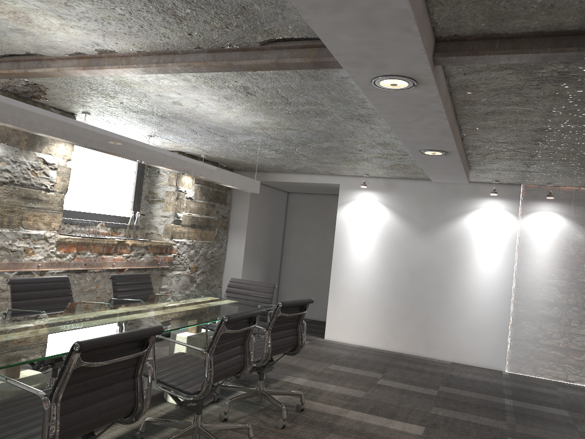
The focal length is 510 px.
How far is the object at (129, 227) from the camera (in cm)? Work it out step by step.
Edge pixels: (133, 211), (127, 238)
Actual size ≈ 29.7 cm
Size in the image = √((133 − 127)² + (238 − 211)²) = 28 px
Distance = focal length × actual size / size in the image = 510 × 29.7 / 28 = 541.0 cm
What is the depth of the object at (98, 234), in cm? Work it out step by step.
Edge pixels: (87, 232), (109, 235)
Actual size ≈ 21.8 cm
Size in the image = √((109 − 87)² + (235 − 232)²) = 22 px
Distance = focal length × actual size / size in the image = 510 × 21.8 / 22 = 505.4 cm
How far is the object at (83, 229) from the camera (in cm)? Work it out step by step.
Edge pixels: (72, 227), (95, 227)
Actual size ≈ 21.3 cm
Size in the image = 95 − 72 = 23 px
Distance = focal length × actual size / size in the image = 510 × 21.3 / 23 = 472.3 cm
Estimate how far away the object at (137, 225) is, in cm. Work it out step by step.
Edge pixels: (138, 211), (135, 239)
Actual size ≈ 30.2 cm
Size in the image = √((138 − 135)² + (239 − 211)²) = 28 px
Distance = focal length × actual size / size in the image = 510 × 30.2 / 28 = 550.1 cm
